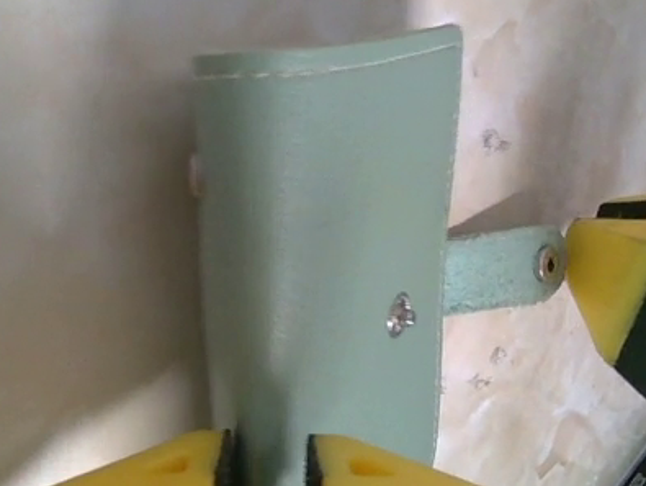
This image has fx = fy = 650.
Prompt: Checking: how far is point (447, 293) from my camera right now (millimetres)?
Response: 158 mm from the camera.

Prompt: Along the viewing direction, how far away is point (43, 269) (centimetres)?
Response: It's 8.6 cm away.

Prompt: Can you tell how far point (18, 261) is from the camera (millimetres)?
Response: The camera is 83 mm from point (18, 261).

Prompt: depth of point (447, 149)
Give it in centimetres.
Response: The camera is 12.7 cm from point (447, 149).

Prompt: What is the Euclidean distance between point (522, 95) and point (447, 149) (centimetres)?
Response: That's roughly 6.5 cm.

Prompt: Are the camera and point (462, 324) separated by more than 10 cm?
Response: yes

